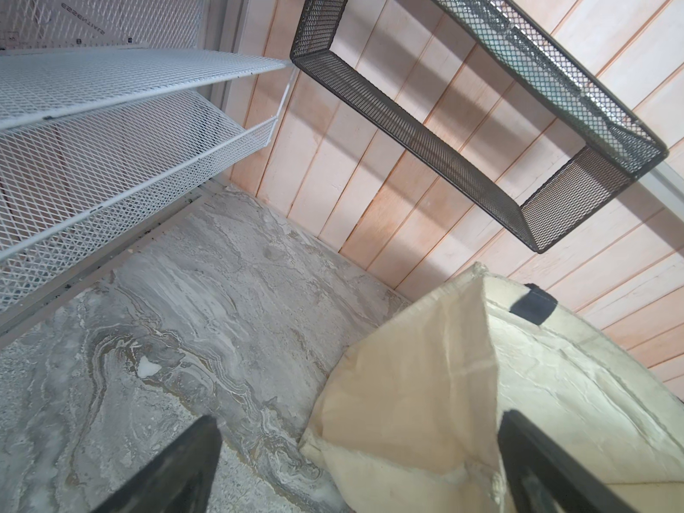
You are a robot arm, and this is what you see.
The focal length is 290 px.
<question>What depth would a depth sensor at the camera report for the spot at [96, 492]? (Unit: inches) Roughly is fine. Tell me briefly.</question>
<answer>9 inches or so.</answer>
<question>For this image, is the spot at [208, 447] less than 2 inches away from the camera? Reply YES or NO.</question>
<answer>NO</answer>
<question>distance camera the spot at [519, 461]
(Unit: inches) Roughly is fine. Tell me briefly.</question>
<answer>I'd estimate 3 inches.</answer>
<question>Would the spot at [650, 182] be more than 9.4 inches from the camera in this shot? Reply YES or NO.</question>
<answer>YES</answer>
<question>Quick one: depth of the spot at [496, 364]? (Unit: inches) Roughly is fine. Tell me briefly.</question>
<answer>Its depth is about 7 inches.</answer>
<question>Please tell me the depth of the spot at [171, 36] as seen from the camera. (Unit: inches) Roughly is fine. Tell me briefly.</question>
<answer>Depth: 13 inches.</answer>
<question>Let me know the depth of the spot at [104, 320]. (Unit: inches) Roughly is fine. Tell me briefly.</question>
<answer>About 13 inches.</answer>
